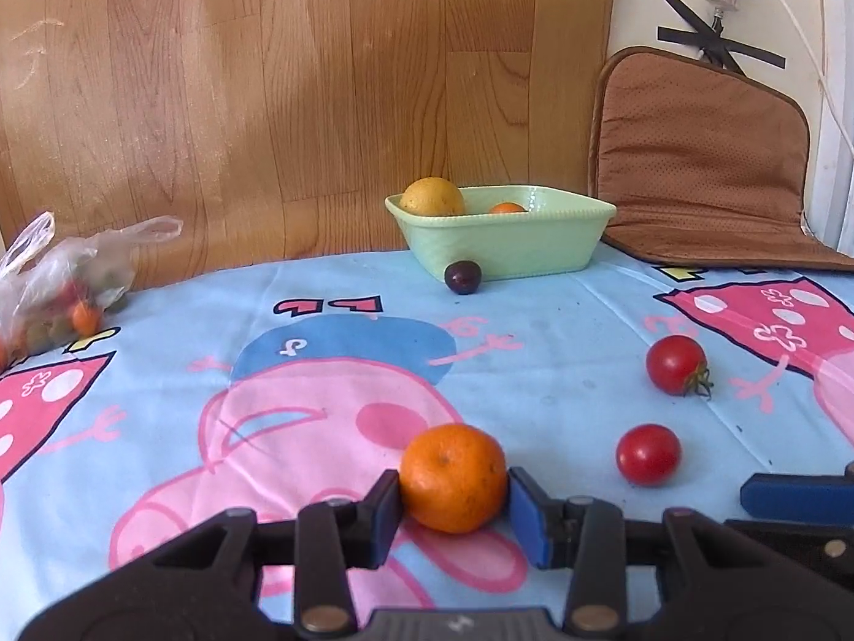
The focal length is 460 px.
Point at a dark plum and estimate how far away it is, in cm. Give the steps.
Location: (462, 276)
Edges: (444, 277), (481, 277)
Span in pixels = 481 − 444 = 37 px
True span ≈ 2.6 cm
Depth = focal length × true span ÷ span in pixels = 460 × 2.6 ÷ 37 = 32.3 cm
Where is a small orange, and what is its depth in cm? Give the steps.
Location: (453, 486)
Edges: (453, 423), (453, 535)
Span in pixels = 535 − 423 = 112 px
True span ≈ 3.6 cm
Depth = focal length × true span ÷ span in pixels = 460 × 3.6 ÷ 112 = 14.8 cm
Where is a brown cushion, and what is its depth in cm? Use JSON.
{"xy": [694, 156], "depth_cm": 44.7}
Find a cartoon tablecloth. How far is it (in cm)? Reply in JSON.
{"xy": [541, 347], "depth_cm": 24.8}
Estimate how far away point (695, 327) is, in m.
0.265
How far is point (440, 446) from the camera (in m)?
0.144
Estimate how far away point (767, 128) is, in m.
0.436
